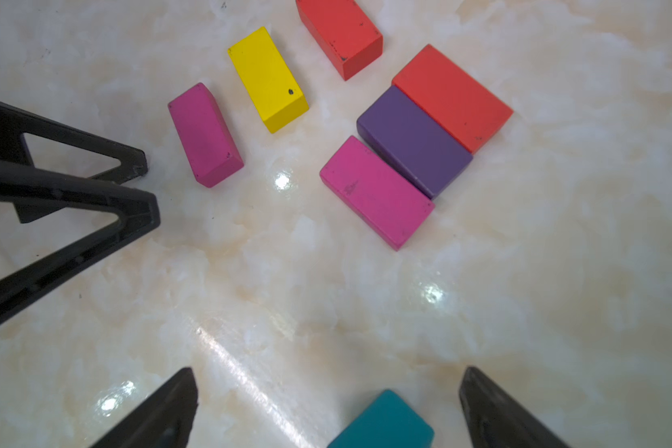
Question: For a two-finger grasp, how wide is the magenta brick at (200, 125)? A rough figure will do.
Answer: about 31 mm

Question: Work out how long the red block at (435, 83) is. A rough figure will do.
Answer: about 60 mm

Question: is the red block at (435, 83) thinner than 50 mm across
(yes/no)
Answer: yes

Question: Which is closer to where the photo was taken from, the magenta brick at (200, 125) or the red block at (435, 83)?
Answer: the red block

